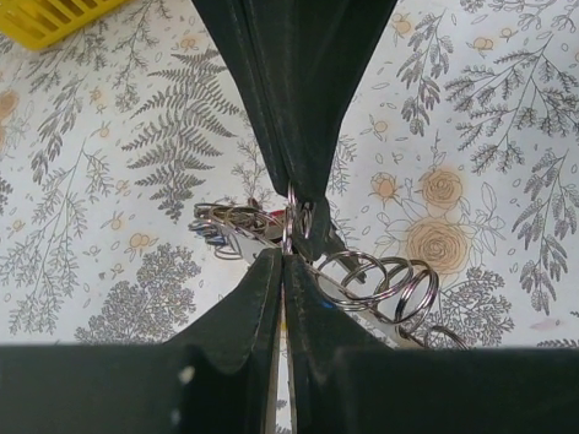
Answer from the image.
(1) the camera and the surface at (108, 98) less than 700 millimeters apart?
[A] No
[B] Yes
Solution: B
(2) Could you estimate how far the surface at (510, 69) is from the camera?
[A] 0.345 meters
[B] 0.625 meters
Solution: A
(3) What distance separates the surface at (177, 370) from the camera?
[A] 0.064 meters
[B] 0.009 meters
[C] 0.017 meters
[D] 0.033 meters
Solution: D
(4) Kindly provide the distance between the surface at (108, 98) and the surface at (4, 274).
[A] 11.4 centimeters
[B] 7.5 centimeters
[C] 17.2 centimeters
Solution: C
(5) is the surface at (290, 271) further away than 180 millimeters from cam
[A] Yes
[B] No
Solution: B
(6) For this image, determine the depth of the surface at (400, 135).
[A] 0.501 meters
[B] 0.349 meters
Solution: B
